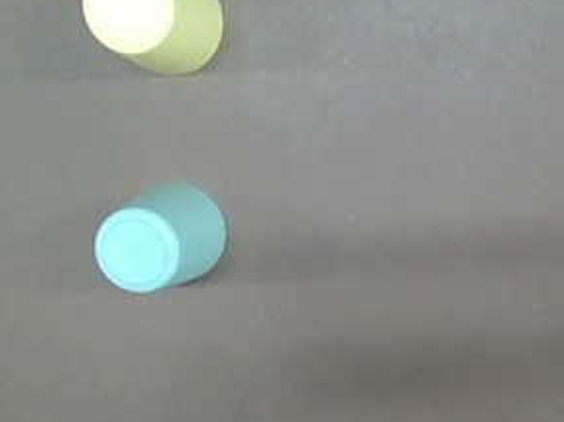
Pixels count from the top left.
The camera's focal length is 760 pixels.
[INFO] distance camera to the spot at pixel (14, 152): 613 mm.
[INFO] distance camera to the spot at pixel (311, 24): 560 mm.
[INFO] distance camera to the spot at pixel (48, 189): 612 mm.
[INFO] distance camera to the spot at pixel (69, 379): 631 mm.
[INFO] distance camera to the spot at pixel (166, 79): 585 mm.
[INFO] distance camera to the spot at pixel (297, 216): 580 mm.
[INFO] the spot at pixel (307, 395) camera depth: 597 mm.
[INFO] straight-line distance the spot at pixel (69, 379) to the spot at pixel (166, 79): 250 mm.
